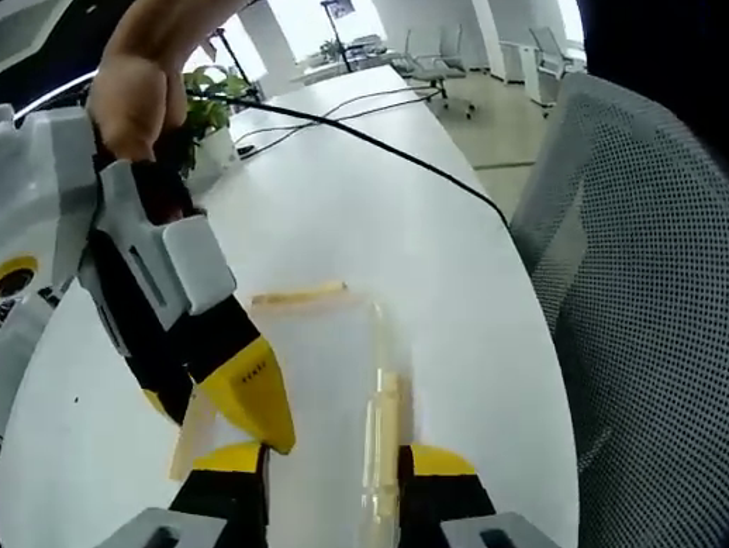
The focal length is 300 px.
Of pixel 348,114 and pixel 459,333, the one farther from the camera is pixel 348,114.
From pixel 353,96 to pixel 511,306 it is 35.6 inches.
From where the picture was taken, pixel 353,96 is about 34.0 inches away.
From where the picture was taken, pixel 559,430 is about 5.5 inches away.
